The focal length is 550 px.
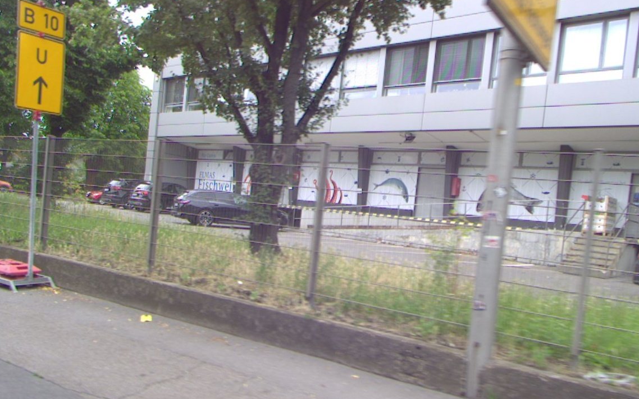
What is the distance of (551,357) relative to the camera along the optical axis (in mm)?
4245

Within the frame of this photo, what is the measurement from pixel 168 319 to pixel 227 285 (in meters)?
0.76

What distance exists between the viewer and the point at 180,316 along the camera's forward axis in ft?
20.3

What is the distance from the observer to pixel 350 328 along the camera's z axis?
4.95 metres

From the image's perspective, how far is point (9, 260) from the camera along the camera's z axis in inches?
307

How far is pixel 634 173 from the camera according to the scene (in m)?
19.1

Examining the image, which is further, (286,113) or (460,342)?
(286,113)

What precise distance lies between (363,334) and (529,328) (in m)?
1.44

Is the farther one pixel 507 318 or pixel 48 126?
pixel 48 126

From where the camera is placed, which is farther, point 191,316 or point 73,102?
point 73,102

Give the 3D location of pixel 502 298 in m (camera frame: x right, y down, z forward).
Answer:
(1.79, 0.92, 5.22)

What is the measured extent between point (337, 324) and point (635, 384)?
2.45m

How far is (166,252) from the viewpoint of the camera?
752 cm

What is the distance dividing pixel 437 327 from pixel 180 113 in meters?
31.3

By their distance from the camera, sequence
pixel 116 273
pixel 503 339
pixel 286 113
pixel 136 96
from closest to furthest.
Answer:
pixel 503 339, pixel 116 273, pixel 286 113, pixel 136 96

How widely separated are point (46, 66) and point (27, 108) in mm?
585

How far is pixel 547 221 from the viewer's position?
1786 centimetres

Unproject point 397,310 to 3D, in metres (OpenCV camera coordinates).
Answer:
(0.74, 1.00, 5.11)

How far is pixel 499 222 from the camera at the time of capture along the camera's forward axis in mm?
4184

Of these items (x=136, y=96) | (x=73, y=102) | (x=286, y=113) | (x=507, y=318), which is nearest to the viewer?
(x=507, y=318)

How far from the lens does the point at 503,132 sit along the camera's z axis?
4.24 m

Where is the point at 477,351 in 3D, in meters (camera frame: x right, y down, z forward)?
(1.22, 1.13, 4.15)

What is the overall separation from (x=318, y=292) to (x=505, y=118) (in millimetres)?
2766
